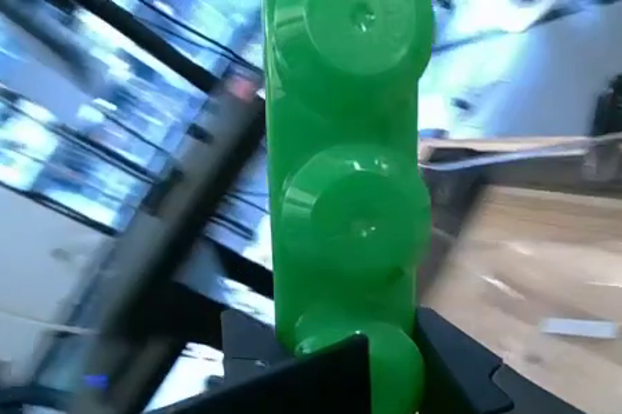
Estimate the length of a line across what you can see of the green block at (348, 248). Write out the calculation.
Physical size ≈ 2.9 cm
Opposite edges: (272, 248), (423, 248)
Size in pixels = 423 - 272 = 151 px
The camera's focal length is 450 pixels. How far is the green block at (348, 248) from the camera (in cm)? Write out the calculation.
Depth = focal length * physical size / size in pixels = 450 * 2.9 / 151 = 8.6 cm
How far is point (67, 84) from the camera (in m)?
2.325
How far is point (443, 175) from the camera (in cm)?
38.1
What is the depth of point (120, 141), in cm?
248.5
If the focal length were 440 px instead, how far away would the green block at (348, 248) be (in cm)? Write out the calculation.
Depth = focal length * physical size / size in pixels = 440 * 2.9 / 151 = 8.5 cm
